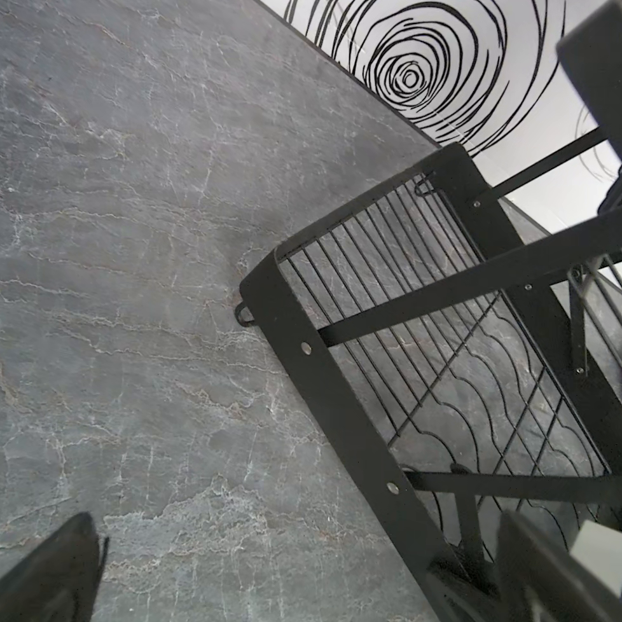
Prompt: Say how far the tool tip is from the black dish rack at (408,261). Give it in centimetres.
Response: 35.0 centimeters.

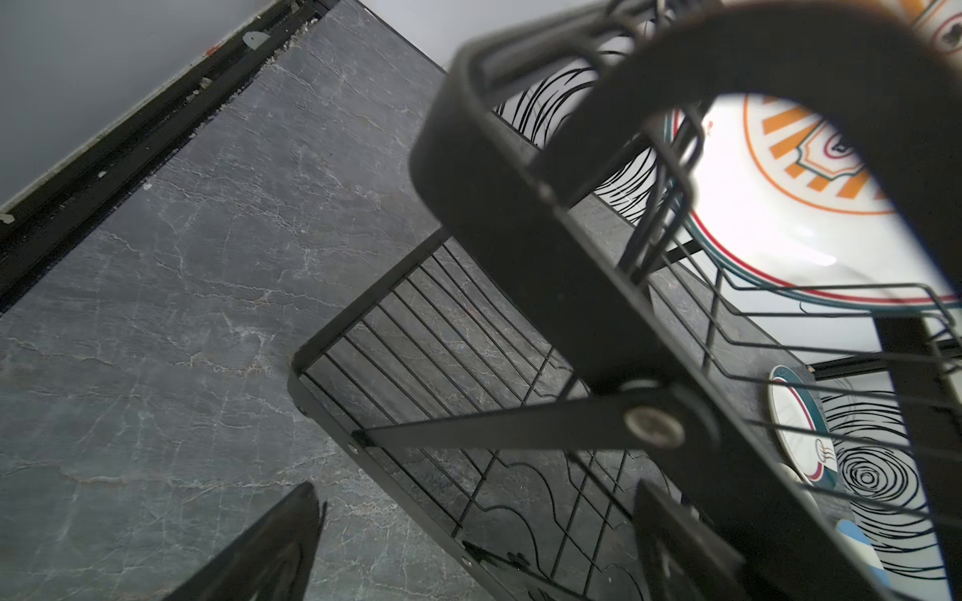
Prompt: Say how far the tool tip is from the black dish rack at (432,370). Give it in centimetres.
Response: 20.5 centimeters.

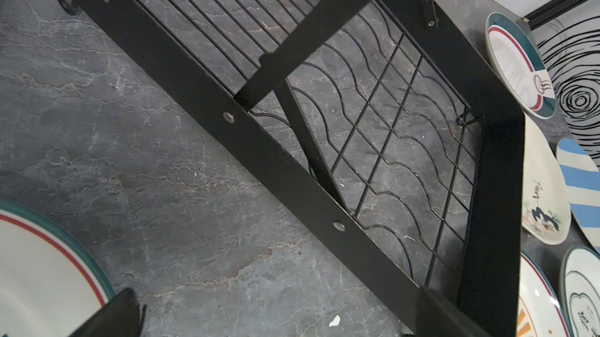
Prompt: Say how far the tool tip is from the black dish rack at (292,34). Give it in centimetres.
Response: 9.2 centimeters.

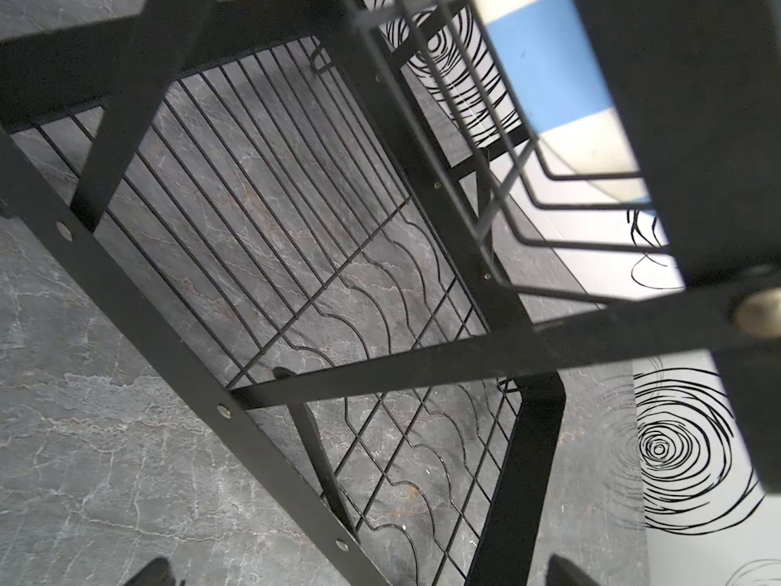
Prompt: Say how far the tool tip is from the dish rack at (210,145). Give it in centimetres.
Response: 27.4 centimeters.

